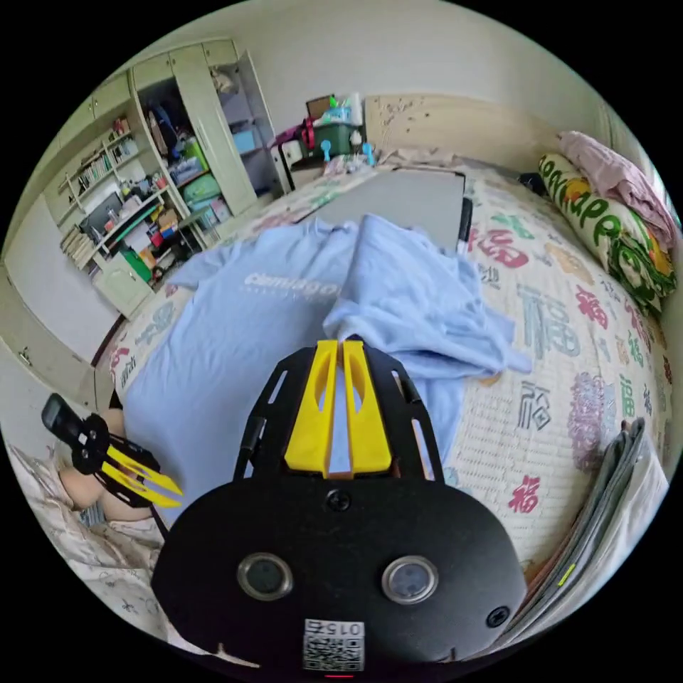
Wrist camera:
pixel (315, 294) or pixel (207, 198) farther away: pixel (207, 198)
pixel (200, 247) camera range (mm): 3861
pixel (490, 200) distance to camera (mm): 1187
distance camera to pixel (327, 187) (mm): 1798
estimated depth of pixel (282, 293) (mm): 776
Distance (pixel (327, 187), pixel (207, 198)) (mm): 4130
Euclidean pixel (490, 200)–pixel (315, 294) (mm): 1805
